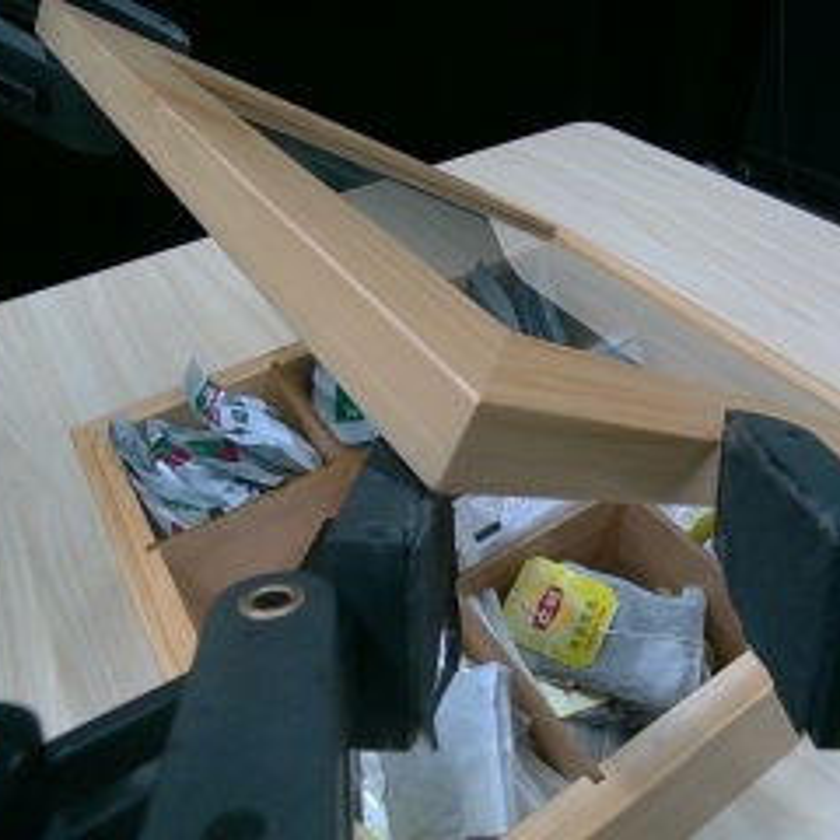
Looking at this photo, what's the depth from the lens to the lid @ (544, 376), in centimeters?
It's 9.2 centimeters away.
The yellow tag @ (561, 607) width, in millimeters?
Around 31 millimeters, I'd say.
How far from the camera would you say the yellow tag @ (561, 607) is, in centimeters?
23.5 centimeters from the camera.
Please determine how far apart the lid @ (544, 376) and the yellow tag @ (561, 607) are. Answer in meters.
About 0.157 meters.
